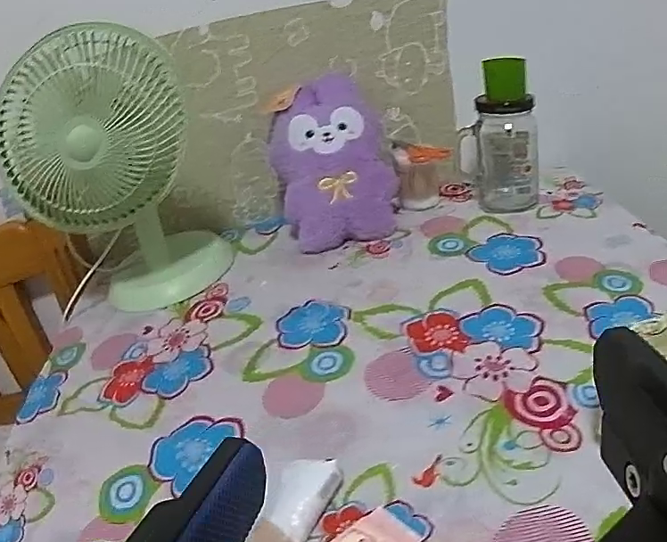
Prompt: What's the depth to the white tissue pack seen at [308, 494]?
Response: around 31.7 centimetres

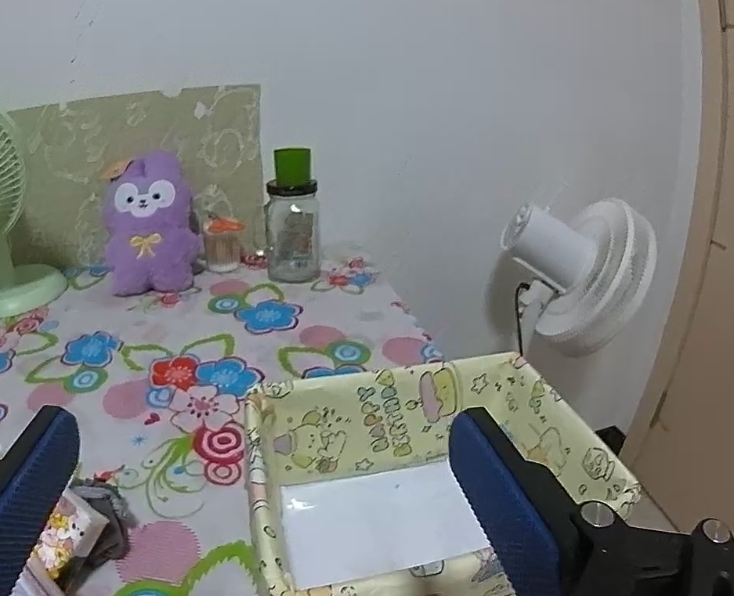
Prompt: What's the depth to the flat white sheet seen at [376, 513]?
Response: around 30.7 centimetres

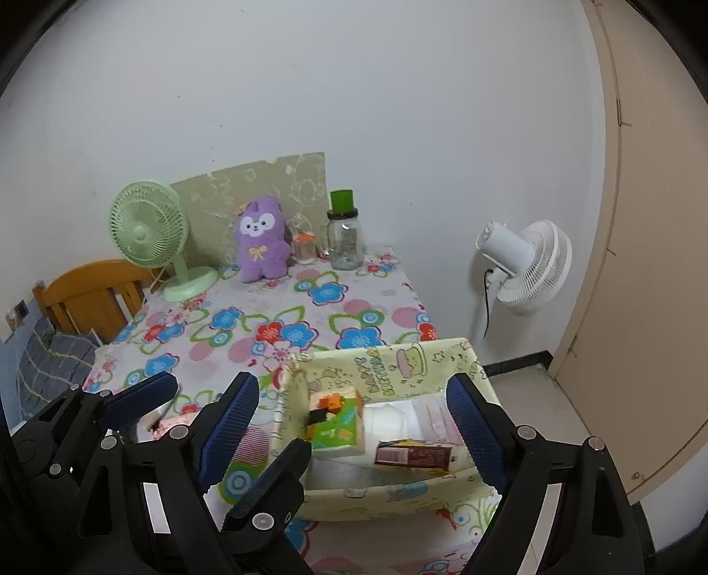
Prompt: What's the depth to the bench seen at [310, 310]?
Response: around 51.4 centimetres

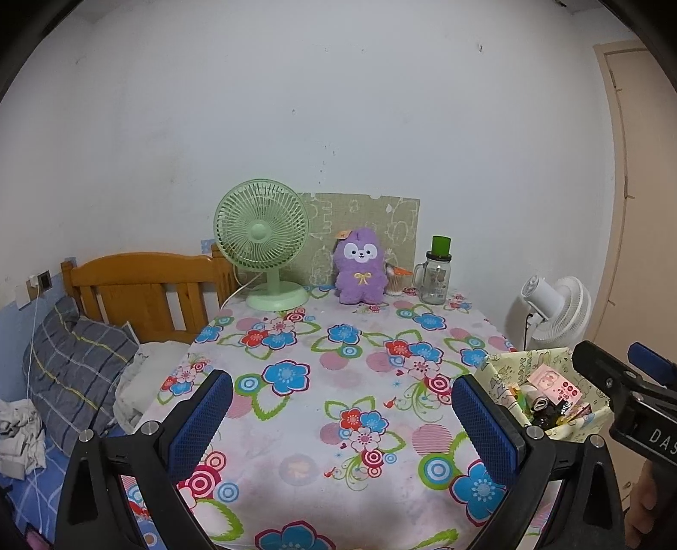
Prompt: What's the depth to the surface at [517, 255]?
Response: around 80.0 centimetres

